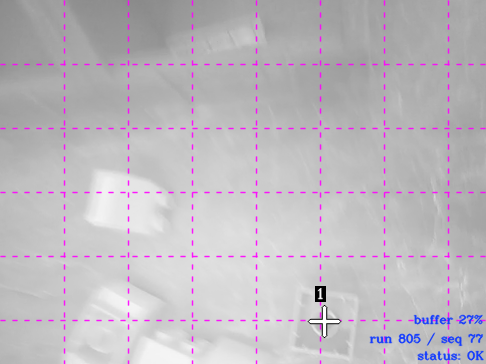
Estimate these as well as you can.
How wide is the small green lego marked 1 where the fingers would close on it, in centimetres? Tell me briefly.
The small green lego marked 1: about 3.2 cm.
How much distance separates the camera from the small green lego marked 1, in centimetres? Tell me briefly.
About 20.4 cm from the camera.
